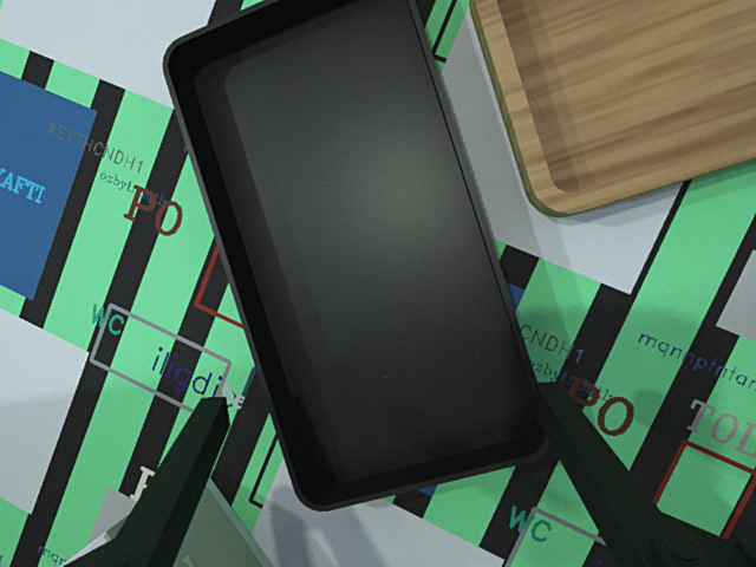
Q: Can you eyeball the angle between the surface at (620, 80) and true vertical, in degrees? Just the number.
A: 90
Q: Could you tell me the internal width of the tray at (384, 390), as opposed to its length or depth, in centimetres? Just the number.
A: 8
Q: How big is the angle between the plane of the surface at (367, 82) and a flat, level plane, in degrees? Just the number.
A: 0
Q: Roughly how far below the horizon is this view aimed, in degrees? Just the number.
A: 80
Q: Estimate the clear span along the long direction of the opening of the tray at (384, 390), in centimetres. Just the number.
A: 16
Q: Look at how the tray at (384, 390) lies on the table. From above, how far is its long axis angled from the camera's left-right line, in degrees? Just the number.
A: 72
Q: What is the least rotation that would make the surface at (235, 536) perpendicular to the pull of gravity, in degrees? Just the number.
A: 90
